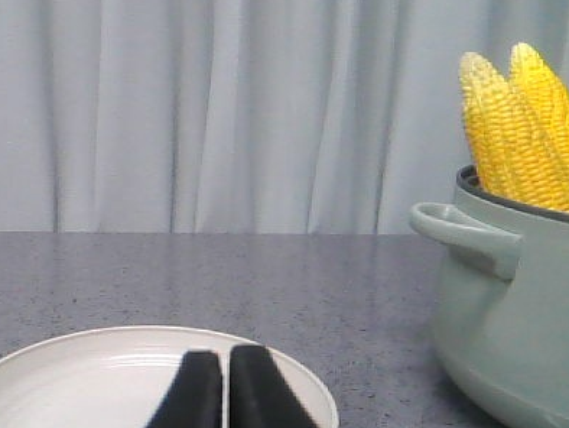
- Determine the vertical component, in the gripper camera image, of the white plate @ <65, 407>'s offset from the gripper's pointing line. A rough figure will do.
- 178 mm down
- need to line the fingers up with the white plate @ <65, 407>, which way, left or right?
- left
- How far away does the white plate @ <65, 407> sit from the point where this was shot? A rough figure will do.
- 403 mm
